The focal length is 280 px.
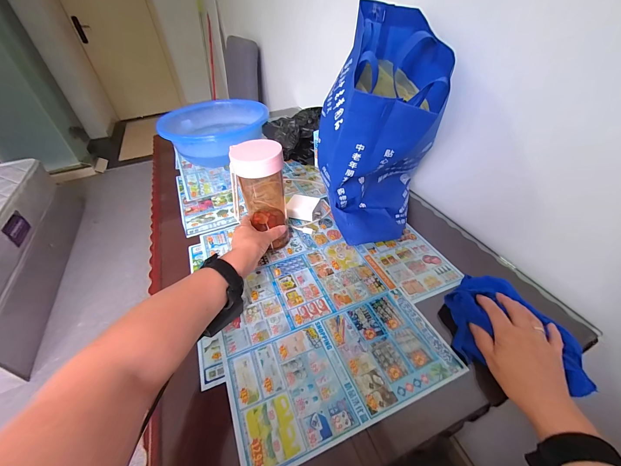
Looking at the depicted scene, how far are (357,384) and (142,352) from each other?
25.0cm

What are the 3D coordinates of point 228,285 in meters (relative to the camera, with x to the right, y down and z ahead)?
(-0.106, 0.068, 0.354)

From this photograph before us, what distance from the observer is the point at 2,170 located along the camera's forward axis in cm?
177.5

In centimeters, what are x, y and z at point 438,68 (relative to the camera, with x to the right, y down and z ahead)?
(19.2, -24.7, 41.3)

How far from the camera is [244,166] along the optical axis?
407 mm

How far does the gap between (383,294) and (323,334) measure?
0.120 meters

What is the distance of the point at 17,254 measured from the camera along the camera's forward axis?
1.374 meters

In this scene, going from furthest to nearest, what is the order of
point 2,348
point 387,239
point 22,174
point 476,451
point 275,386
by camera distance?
point 22,174
point 2,348
point 476,451
point 387,239
point 275,386

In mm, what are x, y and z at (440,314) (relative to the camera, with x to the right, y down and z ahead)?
(207, 129, 437)

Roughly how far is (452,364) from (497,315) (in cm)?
8.8

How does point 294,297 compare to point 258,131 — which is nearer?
point 294,297

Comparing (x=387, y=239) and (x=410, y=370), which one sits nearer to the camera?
(x=410, y=370)

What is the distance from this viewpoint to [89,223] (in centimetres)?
192.0

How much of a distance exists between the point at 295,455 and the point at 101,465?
192mm

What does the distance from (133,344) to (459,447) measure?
3.108 feet

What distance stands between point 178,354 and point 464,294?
1.242 feet

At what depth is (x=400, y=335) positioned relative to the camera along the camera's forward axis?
0.393 m

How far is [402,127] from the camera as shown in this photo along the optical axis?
343 millimetres

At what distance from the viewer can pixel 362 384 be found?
0.349 metres

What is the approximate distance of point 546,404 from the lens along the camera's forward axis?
0.910 feet

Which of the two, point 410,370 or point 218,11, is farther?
point 218,11

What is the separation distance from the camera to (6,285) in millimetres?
1212

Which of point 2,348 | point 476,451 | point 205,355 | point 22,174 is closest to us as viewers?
point 205,355
